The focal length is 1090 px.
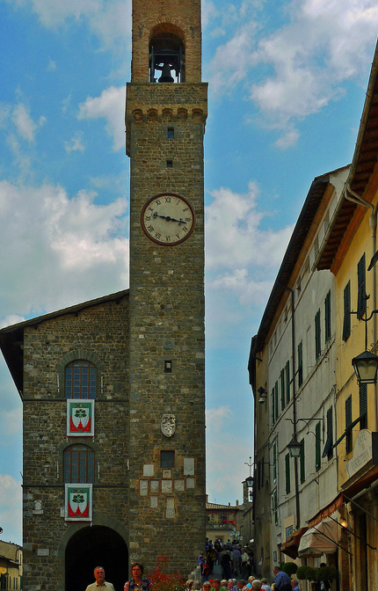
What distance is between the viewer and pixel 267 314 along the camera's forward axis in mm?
37783

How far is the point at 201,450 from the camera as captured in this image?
37413 millimetres

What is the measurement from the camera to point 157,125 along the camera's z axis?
130 ft

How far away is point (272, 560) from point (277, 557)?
1.76m

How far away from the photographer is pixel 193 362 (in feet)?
125

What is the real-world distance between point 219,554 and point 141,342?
306 inches

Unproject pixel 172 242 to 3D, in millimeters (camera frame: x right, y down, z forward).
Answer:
(-580, -1897, 38867)

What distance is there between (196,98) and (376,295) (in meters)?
23.5

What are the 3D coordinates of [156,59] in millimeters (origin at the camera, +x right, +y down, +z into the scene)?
(-1270, -9144, 41862)

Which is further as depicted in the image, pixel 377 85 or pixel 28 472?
pixel 28 472

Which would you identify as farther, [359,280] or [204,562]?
[204,562]

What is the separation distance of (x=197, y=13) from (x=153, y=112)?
15.2ft

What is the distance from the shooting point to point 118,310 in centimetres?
4033

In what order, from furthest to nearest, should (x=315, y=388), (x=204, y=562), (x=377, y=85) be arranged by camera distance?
(x=204, y=562)
(x=315, y=388)
(x=377, y=85)

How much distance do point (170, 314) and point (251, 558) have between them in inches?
455

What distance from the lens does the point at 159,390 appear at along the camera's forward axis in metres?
37.7

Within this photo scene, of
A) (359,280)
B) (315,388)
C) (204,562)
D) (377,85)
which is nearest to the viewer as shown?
(377,85)

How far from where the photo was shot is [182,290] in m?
38.4

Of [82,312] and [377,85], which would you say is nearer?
[377,85]

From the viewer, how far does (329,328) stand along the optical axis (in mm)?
24083

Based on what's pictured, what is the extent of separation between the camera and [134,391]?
37.6 metres

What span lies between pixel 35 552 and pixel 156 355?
26.2 feet

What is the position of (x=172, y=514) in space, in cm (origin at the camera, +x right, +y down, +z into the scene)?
(-55, 729, 3692)
